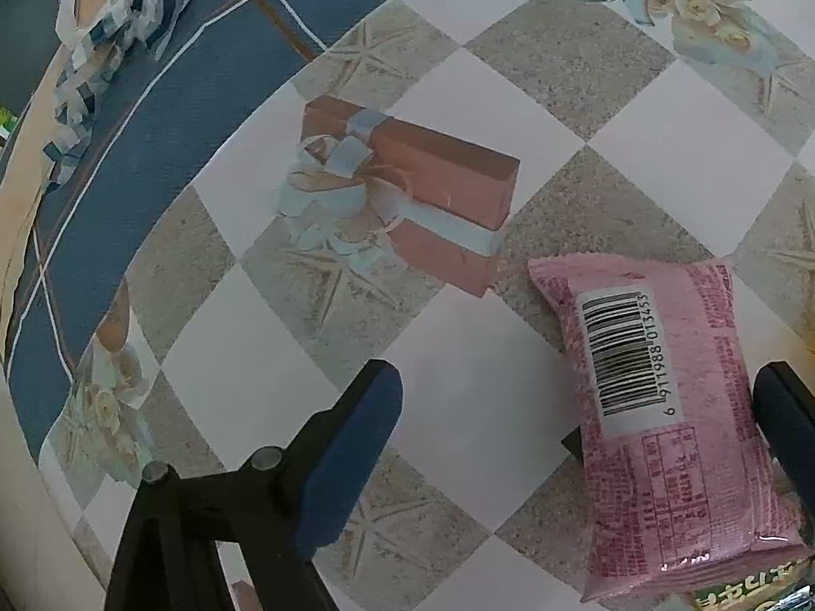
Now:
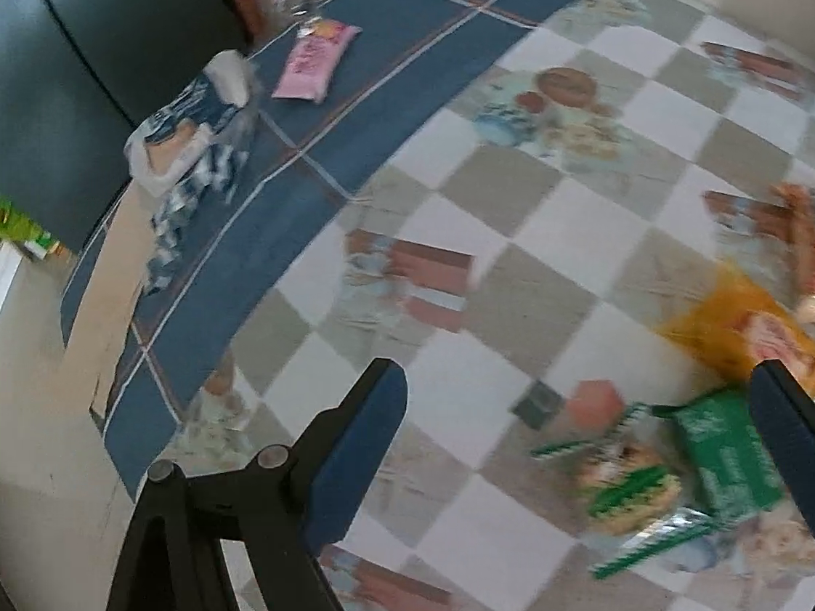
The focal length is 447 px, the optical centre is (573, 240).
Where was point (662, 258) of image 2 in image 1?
[808, 214]
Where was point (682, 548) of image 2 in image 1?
out of view
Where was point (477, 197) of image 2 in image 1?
[534, 65]
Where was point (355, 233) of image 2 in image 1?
[322, 103]
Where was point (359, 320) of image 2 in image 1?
[311, 252]
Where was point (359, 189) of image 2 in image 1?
[341, 36]
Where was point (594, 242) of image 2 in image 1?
[718, 170]
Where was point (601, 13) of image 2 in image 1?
out of view
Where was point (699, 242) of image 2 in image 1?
out of view
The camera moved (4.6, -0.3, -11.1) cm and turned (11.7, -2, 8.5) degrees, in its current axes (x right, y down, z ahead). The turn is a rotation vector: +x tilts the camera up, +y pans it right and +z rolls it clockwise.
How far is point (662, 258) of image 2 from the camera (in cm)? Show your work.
In image 1: (808, 214)
Lens distortion: too large to triangulate
Depth ≈ 27.0 cm
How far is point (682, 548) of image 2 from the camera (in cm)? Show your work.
In image 1: out of view, so can't triangulate
Depth ≈ 19.0 cm
